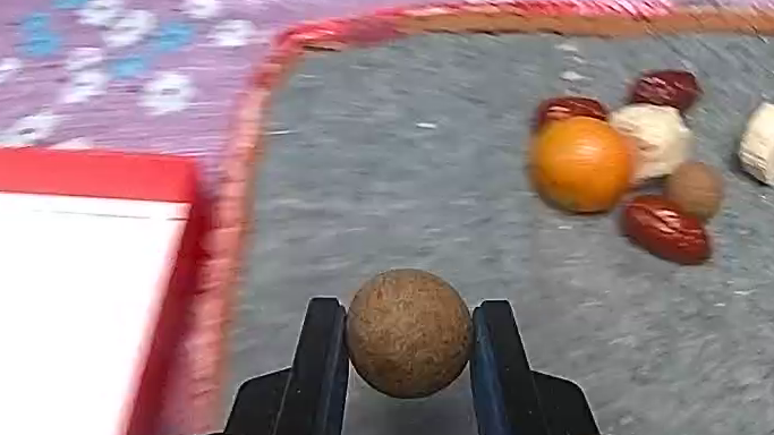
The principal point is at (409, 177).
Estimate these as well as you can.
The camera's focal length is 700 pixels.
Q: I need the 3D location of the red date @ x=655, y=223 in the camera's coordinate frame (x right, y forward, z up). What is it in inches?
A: (3.1, 8.4, -0.8)
